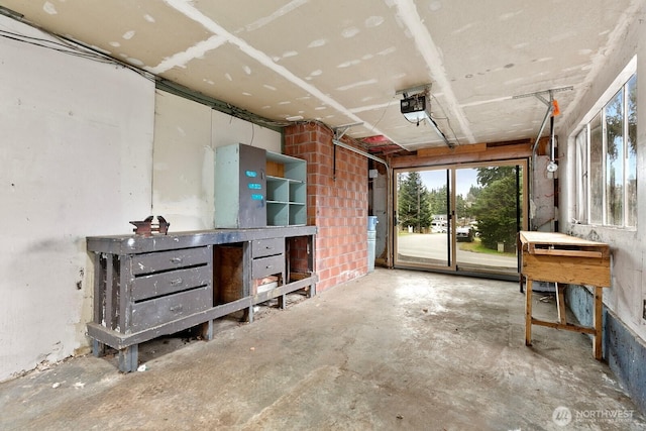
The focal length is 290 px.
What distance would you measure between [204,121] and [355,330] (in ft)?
9.30

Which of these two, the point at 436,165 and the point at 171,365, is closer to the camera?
the point at 171,365

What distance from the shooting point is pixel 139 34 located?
2.16 meters

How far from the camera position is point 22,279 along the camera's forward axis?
2.03m

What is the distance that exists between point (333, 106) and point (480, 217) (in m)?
5.16

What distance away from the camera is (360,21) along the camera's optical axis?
2.01 meters

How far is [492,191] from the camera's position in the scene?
6.56 metres

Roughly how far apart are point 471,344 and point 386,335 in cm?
75

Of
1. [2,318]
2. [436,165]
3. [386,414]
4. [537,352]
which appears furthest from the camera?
[436,165]

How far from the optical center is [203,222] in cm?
331

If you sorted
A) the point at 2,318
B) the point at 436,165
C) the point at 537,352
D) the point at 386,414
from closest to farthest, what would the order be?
the point at 386,414
the point at 2,318
the point at 537,352
the point at 436,165

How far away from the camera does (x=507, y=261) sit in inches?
269

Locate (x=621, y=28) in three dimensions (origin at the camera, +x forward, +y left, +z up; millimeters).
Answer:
(2016, -2092, 1309)

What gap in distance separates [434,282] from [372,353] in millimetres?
3076

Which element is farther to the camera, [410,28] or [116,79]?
[116,79]

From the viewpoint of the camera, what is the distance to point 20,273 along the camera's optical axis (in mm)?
2018

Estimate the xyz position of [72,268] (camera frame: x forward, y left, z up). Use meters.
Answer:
(2.26, 1.97, -0.42)

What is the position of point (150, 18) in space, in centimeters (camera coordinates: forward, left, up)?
(198, 118, 135)

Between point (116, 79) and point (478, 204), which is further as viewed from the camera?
point (478, 204)

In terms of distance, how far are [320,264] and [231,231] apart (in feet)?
5.93

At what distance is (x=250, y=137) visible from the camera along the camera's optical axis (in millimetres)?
3947

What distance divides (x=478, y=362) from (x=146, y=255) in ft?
8.80

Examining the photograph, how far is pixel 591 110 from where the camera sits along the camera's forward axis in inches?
114
